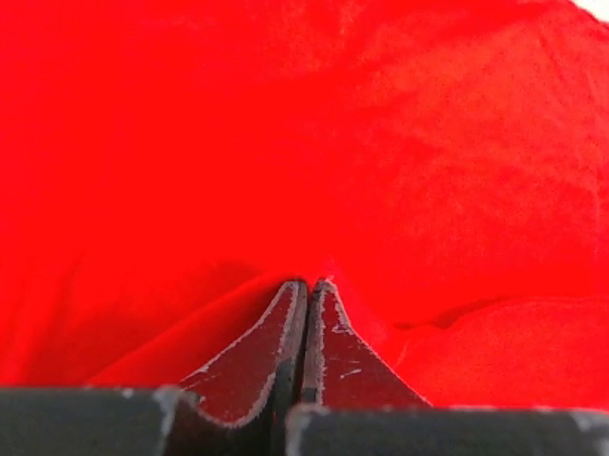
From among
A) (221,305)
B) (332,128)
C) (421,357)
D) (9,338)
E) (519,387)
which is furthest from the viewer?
(519,387)

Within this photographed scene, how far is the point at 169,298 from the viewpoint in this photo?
0.251 metres

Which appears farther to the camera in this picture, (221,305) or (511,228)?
(511,228)

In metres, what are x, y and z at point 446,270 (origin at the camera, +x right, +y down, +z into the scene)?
(0.084, 0.025, 0.338)

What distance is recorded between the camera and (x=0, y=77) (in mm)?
218

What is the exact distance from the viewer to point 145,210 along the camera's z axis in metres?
0.245

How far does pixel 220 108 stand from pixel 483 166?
0.180 metres

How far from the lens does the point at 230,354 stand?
9.6cm

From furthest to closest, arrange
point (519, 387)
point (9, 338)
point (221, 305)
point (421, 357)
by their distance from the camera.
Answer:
point (519, 387) → point (421, 357) → point (221, 305) → point (9, 338)

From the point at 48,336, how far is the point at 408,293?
184 millimetres

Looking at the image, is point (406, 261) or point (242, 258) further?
point (406, 261)

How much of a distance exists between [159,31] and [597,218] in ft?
1.127

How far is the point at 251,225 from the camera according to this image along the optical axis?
0.889 ft

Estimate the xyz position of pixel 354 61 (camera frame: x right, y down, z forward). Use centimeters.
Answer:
(2.6, -8.7, 30.1)

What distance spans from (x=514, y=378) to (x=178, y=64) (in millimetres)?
265

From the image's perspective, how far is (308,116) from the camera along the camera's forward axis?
0.937ft

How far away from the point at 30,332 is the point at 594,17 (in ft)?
1.404

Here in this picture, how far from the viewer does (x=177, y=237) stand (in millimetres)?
252

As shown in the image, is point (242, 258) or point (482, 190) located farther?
point (482, 190)

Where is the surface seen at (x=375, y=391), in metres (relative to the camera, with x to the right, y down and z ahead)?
(0.010, 0.022, 0.079)

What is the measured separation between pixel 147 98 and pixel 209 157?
36 mm

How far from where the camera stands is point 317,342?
0.101 meters

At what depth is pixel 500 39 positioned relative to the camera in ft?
1.194
